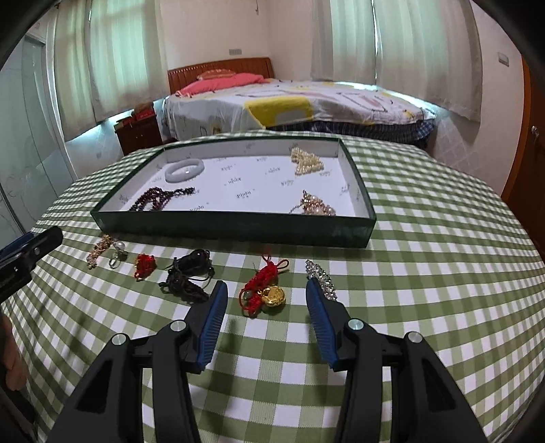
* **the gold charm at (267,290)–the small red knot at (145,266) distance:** 0.116 m.
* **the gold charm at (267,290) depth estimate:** 0.148 m.
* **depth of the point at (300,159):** 0.299 m.
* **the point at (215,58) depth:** 1.840 m.
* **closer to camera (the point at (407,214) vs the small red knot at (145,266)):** The small red knot at (145,266).
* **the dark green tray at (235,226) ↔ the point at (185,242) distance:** 0.060 m.
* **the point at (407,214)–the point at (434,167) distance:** 0.227 m.
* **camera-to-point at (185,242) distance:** 0.200 m.
